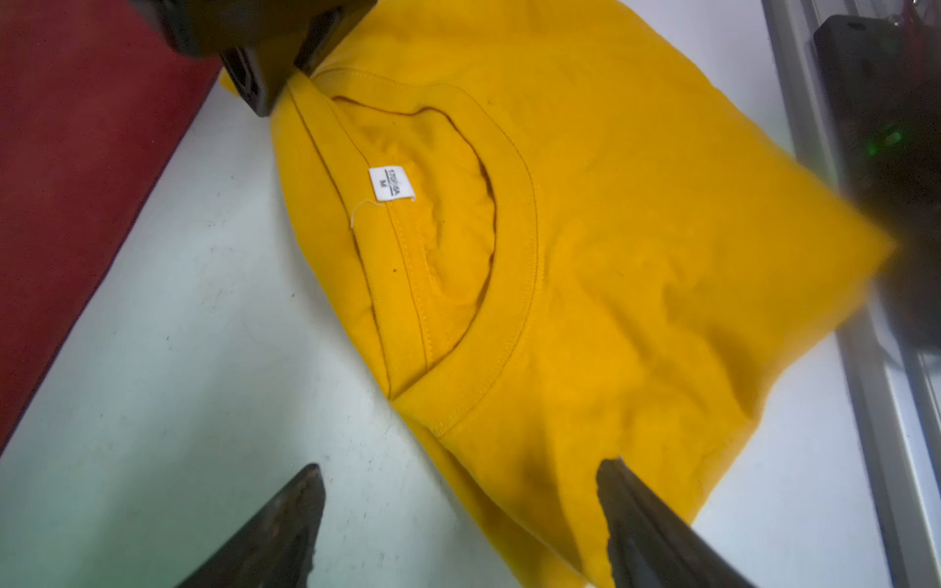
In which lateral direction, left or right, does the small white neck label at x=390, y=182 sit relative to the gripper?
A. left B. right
A
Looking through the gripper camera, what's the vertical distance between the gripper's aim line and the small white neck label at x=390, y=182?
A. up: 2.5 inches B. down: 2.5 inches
A
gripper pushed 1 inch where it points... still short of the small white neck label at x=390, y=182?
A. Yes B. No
A
